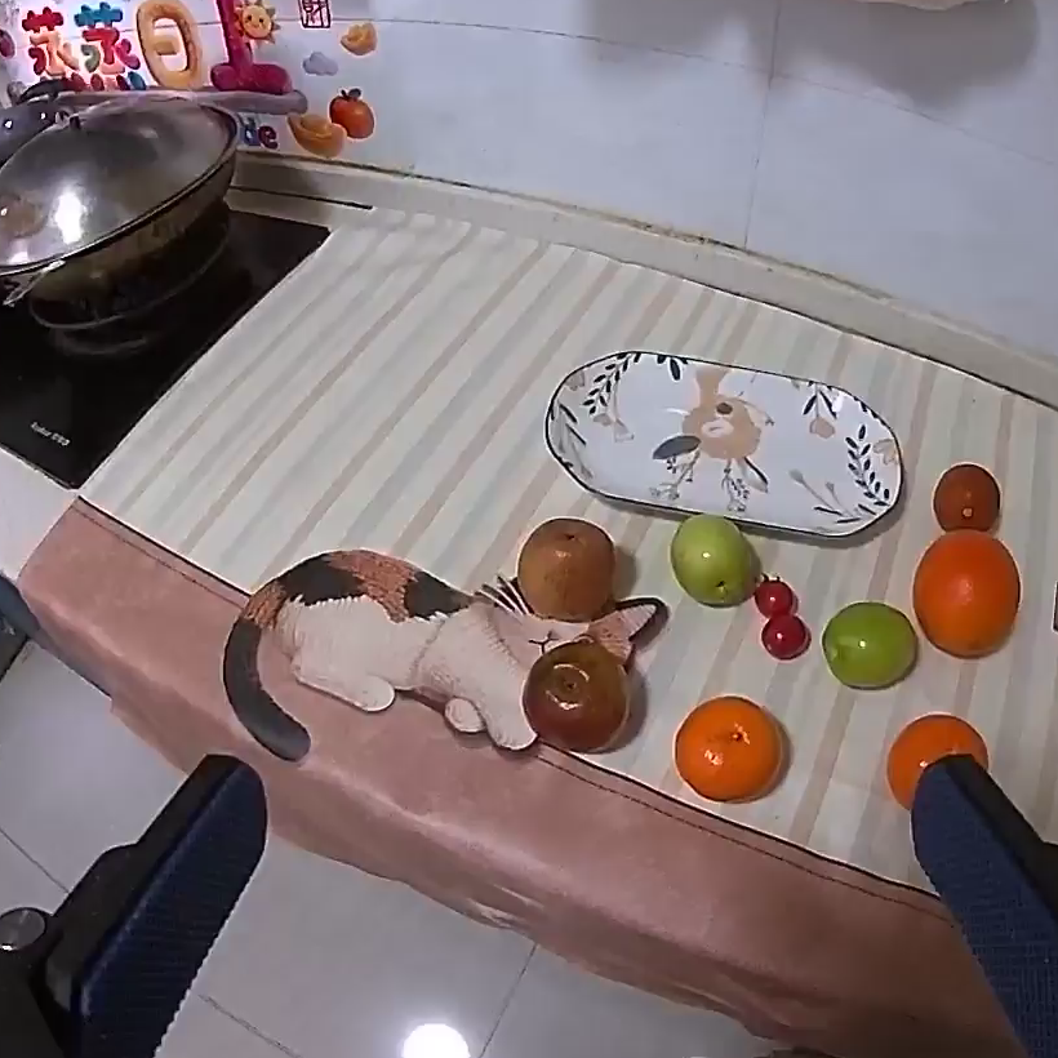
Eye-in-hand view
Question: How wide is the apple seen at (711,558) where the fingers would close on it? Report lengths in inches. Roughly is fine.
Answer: ~3 inches.

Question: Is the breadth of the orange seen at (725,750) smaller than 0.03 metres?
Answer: No.

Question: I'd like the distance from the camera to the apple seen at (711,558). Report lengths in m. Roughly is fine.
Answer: ~0.51 metres.

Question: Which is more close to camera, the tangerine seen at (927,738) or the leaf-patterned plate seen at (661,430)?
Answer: The tangerine.

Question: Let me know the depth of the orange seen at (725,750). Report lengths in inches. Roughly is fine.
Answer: ~17 inches.

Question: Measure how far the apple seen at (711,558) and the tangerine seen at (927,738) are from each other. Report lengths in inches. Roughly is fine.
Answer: ~7 inches.

